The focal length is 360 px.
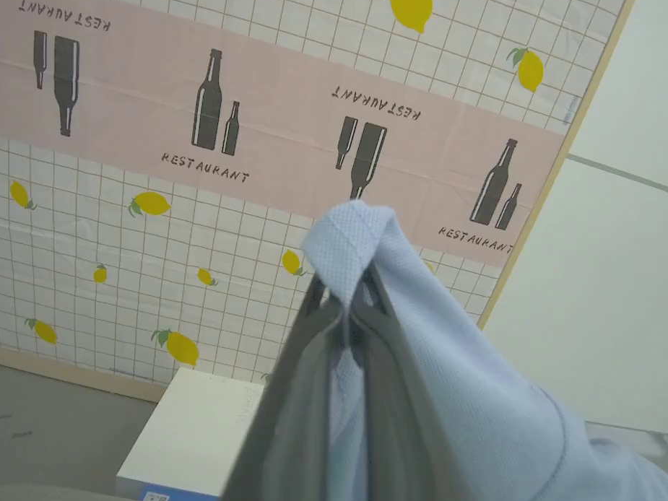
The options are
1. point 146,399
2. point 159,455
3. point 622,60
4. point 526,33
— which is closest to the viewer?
point 526,33

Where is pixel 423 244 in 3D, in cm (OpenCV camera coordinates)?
(19.9, -1.5, 78.1)

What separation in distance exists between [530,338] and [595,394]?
0.375 m

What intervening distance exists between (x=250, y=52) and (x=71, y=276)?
0.649 m

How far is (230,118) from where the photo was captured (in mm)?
672

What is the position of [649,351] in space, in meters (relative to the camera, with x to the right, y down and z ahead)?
(1.040, 0.333, 1.134)

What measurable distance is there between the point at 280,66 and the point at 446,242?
0.497m

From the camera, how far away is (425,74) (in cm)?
65.0

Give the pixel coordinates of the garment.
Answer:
(449,380)

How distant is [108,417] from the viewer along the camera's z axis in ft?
2.896

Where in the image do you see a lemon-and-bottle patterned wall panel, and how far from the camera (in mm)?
(160, 169), 708 mm

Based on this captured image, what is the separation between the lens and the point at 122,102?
0.656 m

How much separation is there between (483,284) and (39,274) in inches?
40.78

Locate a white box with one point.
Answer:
(197,434)

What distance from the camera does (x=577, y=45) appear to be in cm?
63.5

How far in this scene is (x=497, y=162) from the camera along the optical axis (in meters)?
0.718

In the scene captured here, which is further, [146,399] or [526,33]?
[146,399]

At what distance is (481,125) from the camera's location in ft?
2.261

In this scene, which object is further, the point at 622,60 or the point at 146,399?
the point at 146,399

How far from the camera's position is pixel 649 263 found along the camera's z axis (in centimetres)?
100.6
